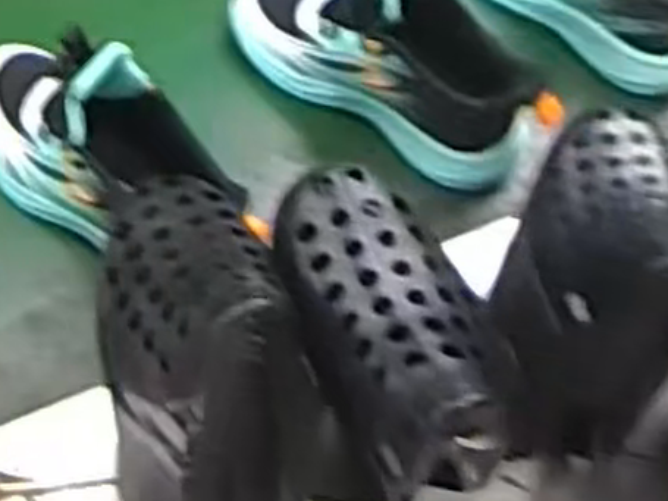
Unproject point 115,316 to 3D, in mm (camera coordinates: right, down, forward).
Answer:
(-90, 27, 471)

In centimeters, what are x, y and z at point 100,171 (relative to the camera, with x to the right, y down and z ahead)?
(-12.7, -4.3, 61.9)

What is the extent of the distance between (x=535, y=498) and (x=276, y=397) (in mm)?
247

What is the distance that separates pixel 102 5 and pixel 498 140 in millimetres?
480

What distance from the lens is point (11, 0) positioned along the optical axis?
40.62 inches

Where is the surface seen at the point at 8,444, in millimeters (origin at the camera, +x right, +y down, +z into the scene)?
(-188, 112, 648)

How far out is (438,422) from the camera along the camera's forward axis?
0.412m

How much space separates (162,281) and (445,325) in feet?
0.369

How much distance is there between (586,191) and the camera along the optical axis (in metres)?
0.582

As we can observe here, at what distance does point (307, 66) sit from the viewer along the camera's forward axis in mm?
733

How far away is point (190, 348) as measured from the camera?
0.428 meters

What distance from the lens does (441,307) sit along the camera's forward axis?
0.453 metres

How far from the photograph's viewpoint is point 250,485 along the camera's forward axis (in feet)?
1.631

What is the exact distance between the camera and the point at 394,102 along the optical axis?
2.336ft

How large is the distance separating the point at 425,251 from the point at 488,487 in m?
0.221

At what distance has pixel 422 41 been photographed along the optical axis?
0.740 m
